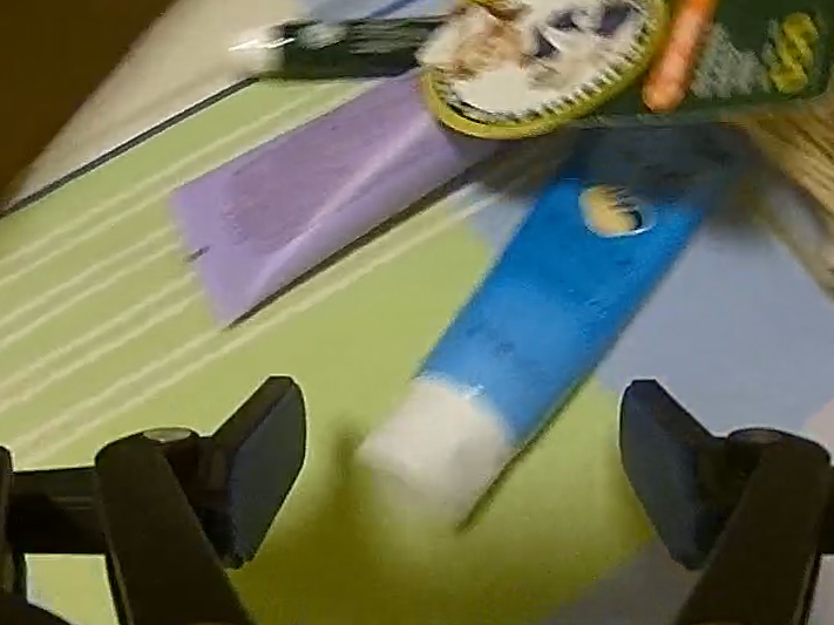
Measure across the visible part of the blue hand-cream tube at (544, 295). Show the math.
Actual size ≈ 3.1 cm
Opposite edges: (498, 261), (610, 345)
Apparent size = √((610 - 498)² + (345 - 261)²) = 140 px
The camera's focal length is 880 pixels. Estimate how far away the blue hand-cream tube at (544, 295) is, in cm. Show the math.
Distance from the camera = focal length × actual size / apparent size = 880 × 3.1 / 140 = 19.5 cm
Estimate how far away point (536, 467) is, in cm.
19.0
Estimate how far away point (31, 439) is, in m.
0.189
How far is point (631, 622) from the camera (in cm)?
17.2
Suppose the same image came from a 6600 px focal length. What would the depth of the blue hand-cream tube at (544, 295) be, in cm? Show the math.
Distance from the camera = focal length × actual size / apparent size = 6600 × 3.1 / 140 = 146.1 cm
